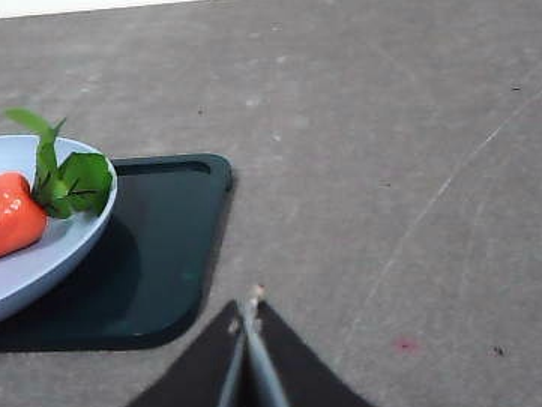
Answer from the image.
The actual distance between point x=176, y=81 and point x=219, y=271 is close to 26.1 centimeters.
The depth of point x=219, y=271 is 34.7 centimeters.
When point x=524, y=235 and point x=102, y=63 are compared by camera distance, the farther is point x=102, y=63.
Between point x=176, y=81 and point x=391, y=170, the more distant from the lens is point x=176, y=81.
The real-world distance between point x=39, y=194 and point x=146, y=346 is approximately 11.3 centimeters.
